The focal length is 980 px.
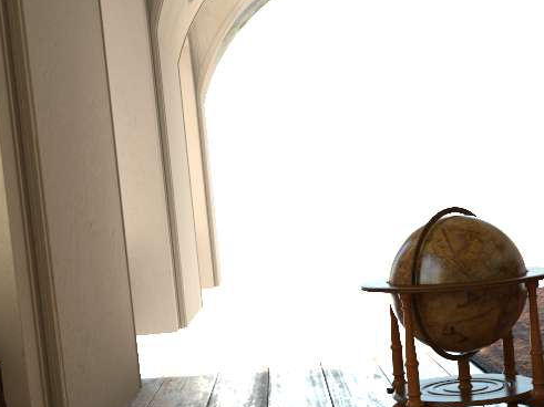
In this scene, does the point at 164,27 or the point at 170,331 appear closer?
the point at 170,331

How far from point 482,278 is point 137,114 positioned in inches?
326

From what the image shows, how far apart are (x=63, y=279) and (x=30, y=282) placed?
54 centimetres

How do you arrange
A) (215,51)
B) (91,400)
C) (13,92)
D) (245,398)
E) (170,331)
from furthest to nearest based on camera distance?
(215,51) → (170,331) → (245,398) → (91,400) → (13,92)

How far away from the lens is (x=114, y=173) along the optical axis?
902cm

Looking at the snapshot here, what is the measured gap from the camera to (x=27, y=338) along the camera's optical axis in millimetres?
5699

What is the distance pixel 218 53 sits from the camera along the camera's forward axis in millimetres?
22564

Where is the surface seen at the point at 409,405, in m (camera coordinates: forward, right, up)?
(6.04, 0.86, -1.26)

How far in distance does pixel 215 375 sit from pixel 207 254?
12.0 meters

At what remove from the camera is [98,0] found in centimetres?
915

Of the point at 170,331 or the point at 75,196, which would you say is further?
the point at 170,331

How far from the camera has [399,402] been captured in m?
6.31

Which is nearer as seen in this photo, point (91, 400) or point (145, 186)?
point (91, 400)

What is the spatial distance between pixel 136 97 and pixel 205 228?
26.6 feet

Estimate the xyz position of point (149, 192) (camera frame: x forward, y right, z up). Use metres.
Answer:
(13.50, -1.68, 0.14)

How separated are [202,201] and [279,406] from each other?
1396 cm

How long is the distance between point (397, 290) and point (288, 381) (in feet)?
9.67

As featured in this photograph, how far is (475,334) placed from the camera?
20.1 feet

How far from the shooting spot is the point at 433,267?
6.10 metres

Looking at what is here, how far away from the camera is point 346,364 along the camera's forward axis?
30.8ft

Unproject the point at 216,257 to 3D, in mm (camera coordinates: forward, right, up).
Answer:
(22150, -1251, -1218)

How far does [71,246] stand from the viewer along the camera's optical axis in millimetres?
6791

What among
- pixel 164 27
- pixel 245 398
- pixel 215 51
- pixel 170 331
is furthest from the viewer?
pixel 215 51
